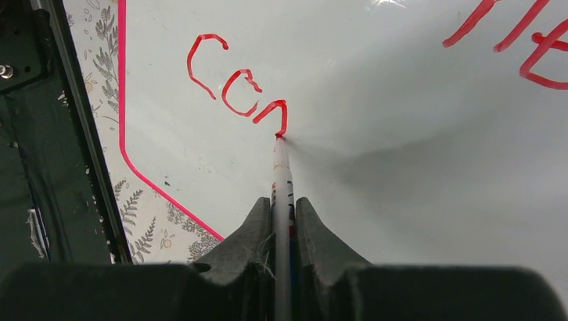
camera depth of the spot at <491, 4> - 11.8 cm.
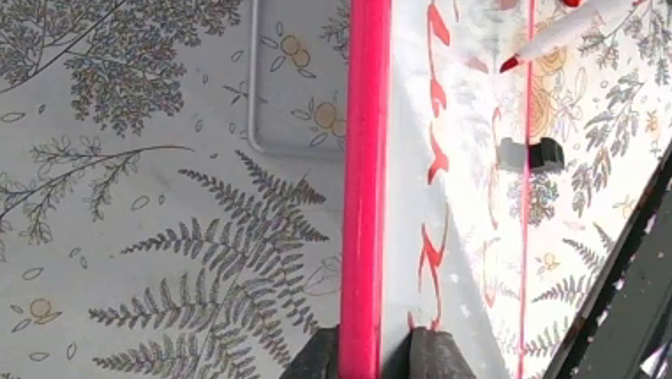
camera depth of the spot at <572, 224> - 44.7 cm.
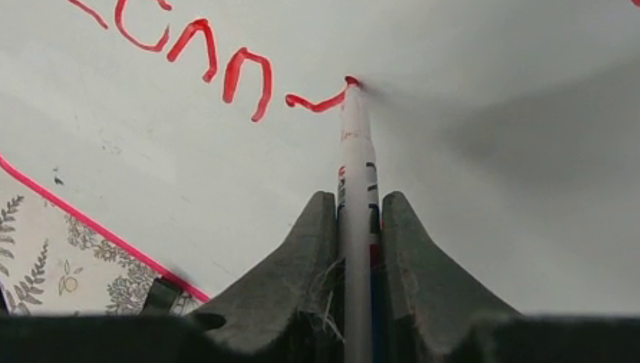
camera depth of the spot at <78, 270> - 35.3 cm.
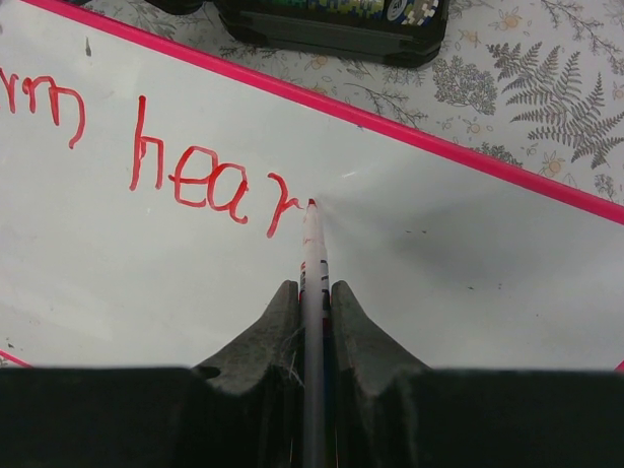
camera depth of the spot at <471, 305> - 19.8 cm.
